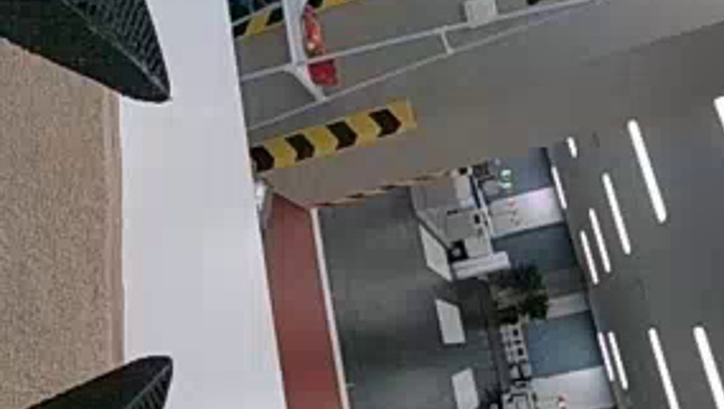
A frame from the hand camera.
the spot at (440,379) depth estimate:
575.3 cm.
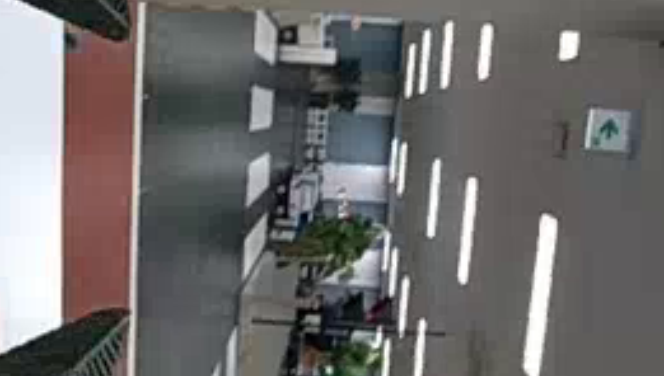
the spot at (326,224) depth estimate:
983.6 cm.
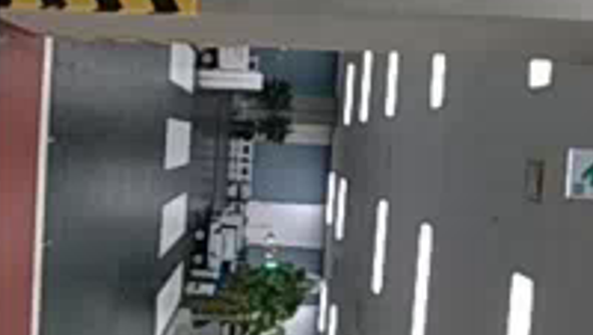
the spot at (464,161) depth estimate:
567.9 cm.
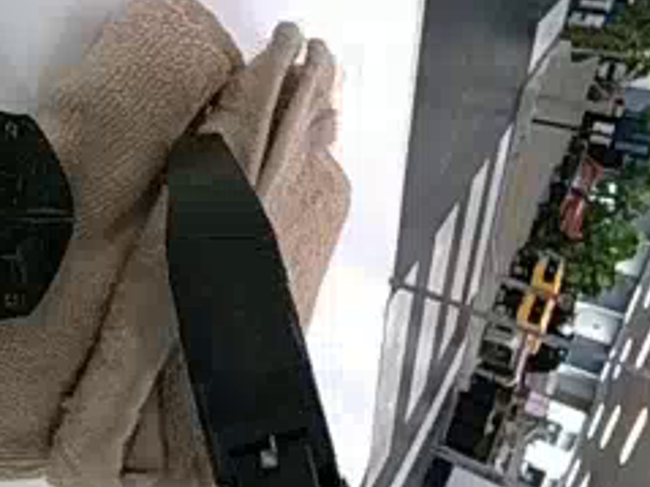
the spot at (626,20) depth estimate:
813.6 cm.
